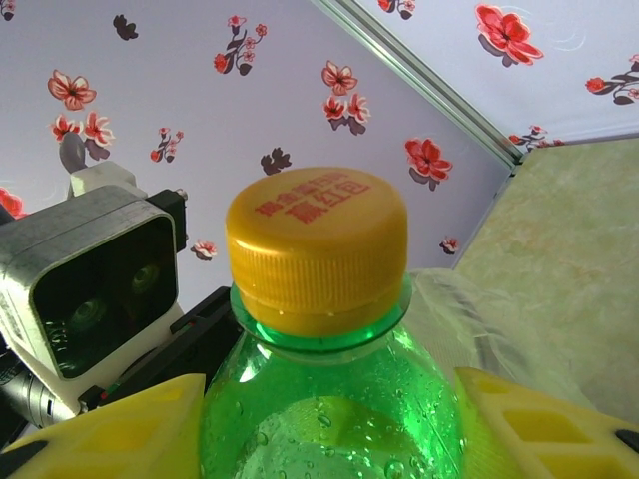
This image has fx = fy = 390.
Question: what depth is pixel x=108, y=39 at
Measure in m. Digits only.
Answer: 0.631

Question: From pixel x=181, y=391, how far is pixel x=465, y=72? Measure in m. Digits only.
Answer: 0.751

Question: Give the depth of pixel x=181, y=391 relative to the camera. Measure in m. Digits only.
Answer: 0.081

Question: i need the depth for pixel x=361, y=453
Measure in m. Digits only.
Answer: 0.075

